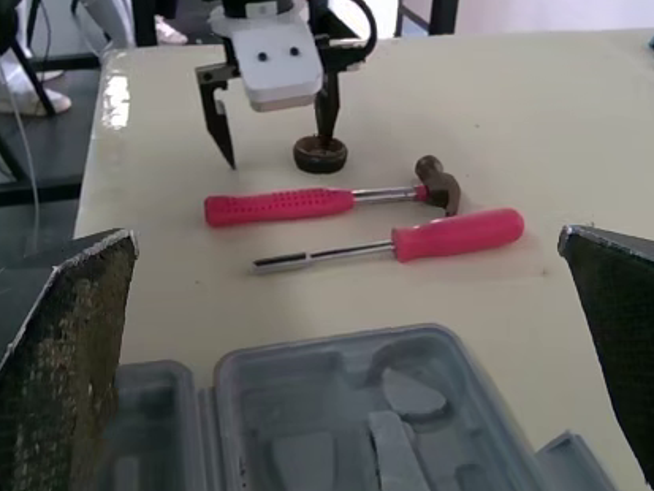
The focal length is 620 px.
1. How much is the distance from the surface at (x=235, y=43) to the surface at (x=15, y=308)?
34.2 centimeters
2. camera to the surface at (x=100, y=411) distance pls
8.0 centimeters
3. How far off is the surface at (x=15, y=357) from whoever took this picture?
6.0 centimeters
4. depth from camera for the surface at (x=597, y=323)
9.4 centimeters
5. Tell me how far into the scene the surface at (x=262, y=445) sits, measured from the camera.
26.5 centimeters
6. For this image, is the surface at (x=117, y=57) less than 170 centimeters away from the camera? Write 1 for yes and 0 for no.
1
